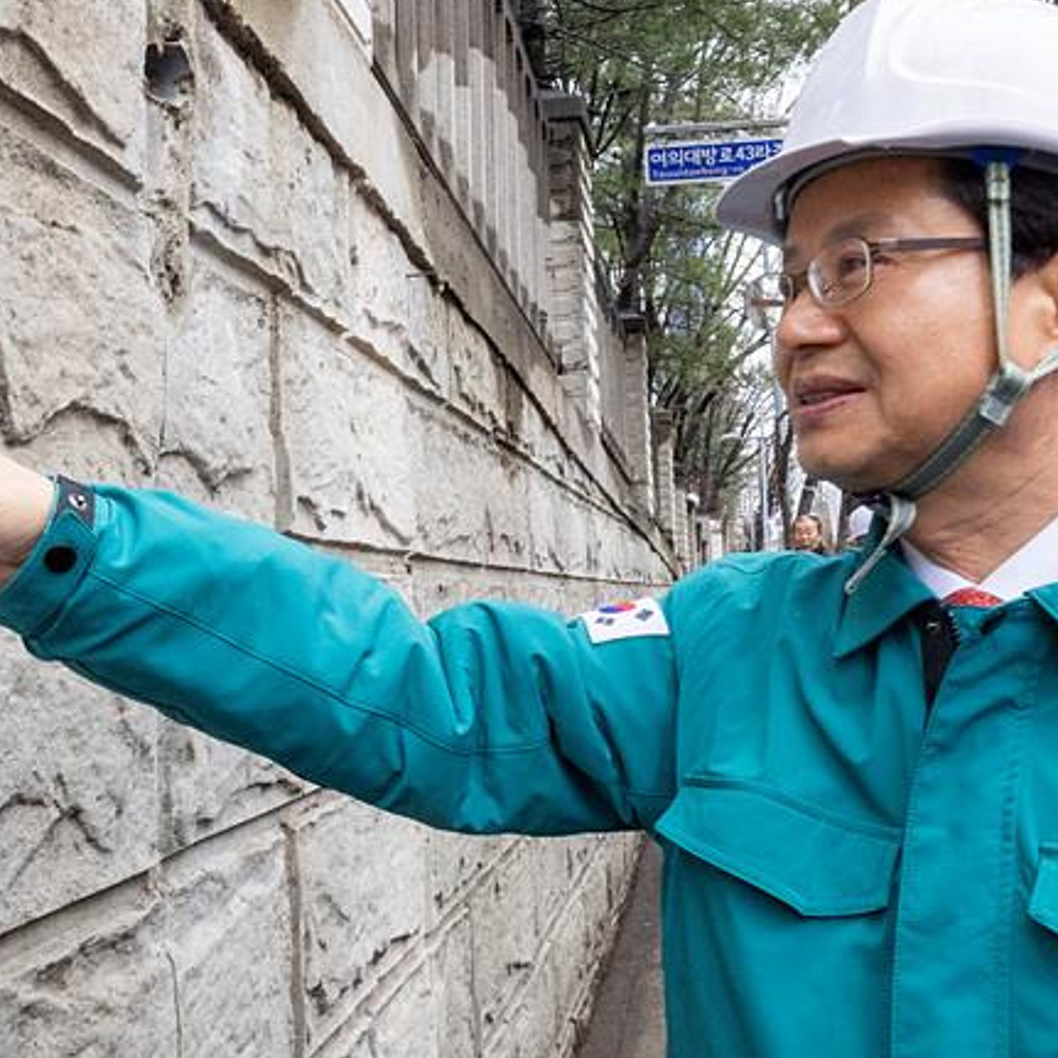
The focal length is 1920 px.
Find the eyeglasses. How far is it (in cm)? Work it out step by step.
Location: (853, 268)
Endpoints: (754, 303), (983, 236)
Size in the image = sqrt((983 - 754)^2 + (303 - 236)^2) = 239 px
True size: about 14.3 cm
Depth = focal length * true size / size in the image = 1920 * 14.3 / 239 = 114.9 cm
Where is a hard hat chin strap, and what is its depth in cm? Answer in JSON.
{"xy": [995, 389], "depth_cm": 112.8}
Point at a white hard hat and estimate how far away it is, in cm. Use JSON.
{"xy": [983, 104], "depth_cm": 112.5}
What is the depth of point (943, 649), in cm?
110.0
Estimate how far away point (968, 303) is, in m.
1.13
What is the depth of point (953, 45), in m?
1.15
